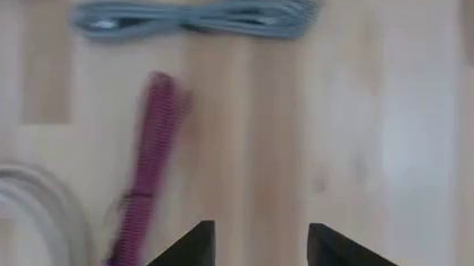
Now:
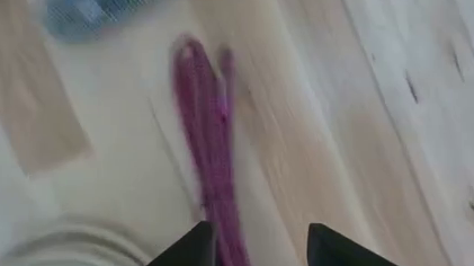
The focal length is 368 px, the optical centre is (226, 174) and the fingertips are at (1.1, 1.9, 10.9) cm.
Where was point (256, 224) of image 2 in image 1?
[162, 227]
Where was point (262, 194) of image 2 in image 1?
[174, 209]
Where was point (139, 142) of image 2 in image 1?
[105, 131]
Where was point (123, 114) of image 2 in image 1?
[103, 106]
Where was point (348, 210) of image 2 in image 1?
[232, 247]
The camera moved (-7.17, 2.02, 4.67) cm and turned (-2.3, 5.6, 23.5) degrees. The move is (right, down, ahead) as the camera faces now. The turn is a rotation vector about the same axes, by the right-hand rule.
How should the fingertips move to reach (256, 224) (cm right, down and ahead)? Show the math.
In image 1: (162, 227)
Lens distortion: small
Without the rotation = (162, 227) rotated by (2.3, -5.6, -23.5) degrees = (150, 242)
Shift in x = 150 - 256 = -106 px
Pixels from centre = 150 - 226 = -76 px
Depth = (focal length * move right - pixels from centre * move ahead) / shift = (368 * (-7.17) - (-76) * 4.67) / (-106) = (-2638.56 - (-354.92)) / (-106) = -2283.64 / (-106) = 21.5 cm
Right of the camera = (x - centre x) * depth / focal length = (256 - 226) * 21.5 / 368 = 1.8 cm
Down from the camera = (y - centre y) * depth / focal length = (224 - 174) * 21.5 / 368 = 2.9 cm
Offset = (right, down, depth) - fingertips = (1.8, 2.9, 21.5) - (1.1, 1.9, 10.9) = (0.7, 1.0, 10.6) cm
Would the fingertips close on that exact spot? no
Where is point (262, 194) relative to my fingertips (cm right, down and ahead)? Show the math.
In image 1: (174, 209)
Lens distortion: small
Without the rotation = (174, 209) rotated by (2.3, -5.6, -23.5) degrees = (154, 220)
Shift in x = 154 - 262 = -108 px
Pixels from centre = 154 - 226 = -72 px
Depth = (focal length * move right - pixels from centre * move ahead) / shift = (368 * (-7.17) - (-72) * 4.67) / (-108) = (-2638.56 - (-336.24)) / (-108) = -2302.32 / (-108) = 21.3 cm
Right of the camera = (x - centre x) * depth / focal length = (262 - 226) * 21.3 / 368 = 2.1 cm
Down from the camera = (y - centre y) * depth / focal length = (194 - 174) * 21.3 / 368 = 1.2 cm
Offset = (right, down, depth) - fingertips = (2.1, 1.2, 21.3) - (1.1, 1.9, 10.9) = (1.0, -0.7, 10.4) cm
Would the fingertips close on that exact spot? no
